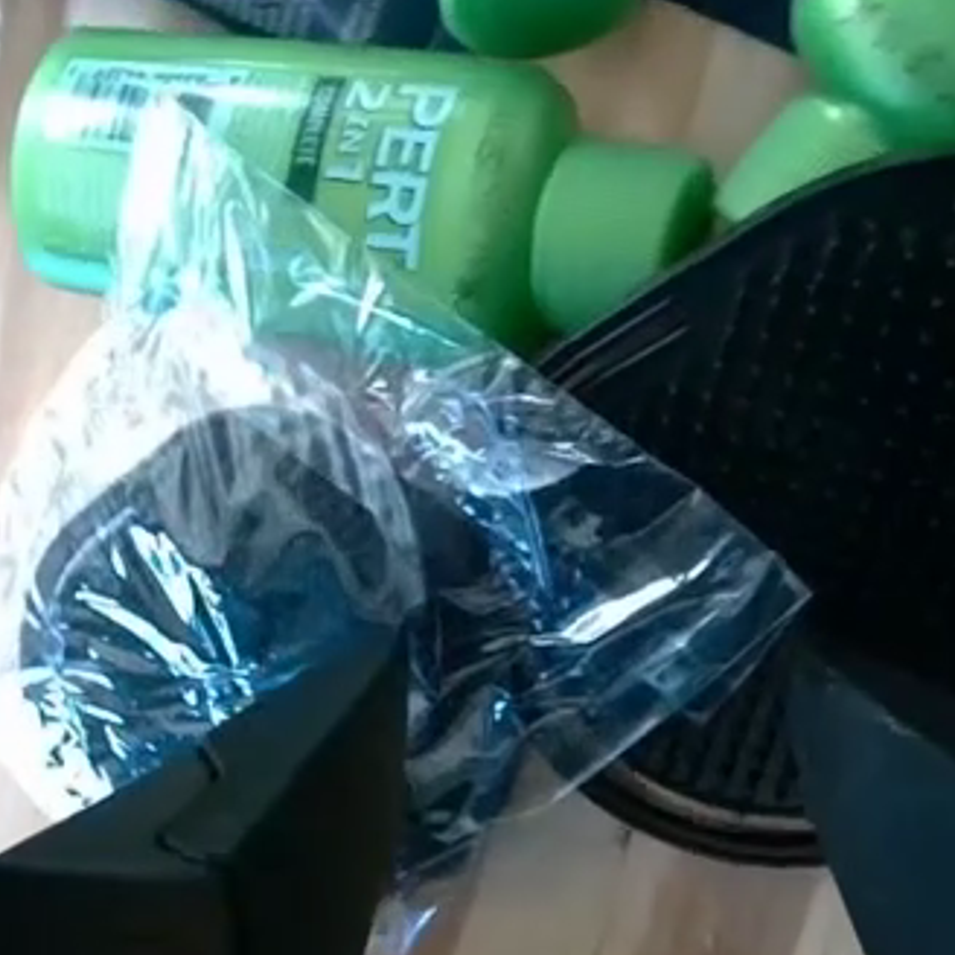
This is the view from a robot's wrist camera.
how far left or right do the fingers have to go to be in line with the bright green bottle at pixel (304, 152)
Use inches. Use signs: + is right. -1.4
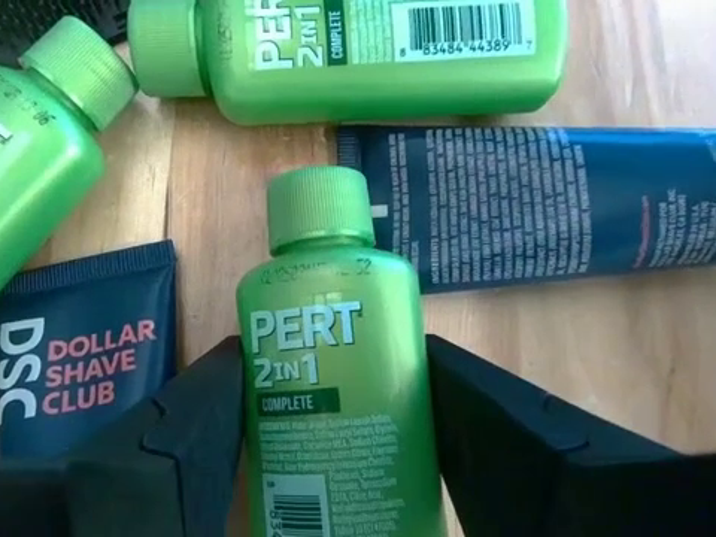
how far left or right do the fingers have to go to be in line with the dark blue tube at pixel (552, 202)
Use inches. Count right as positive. 1.8
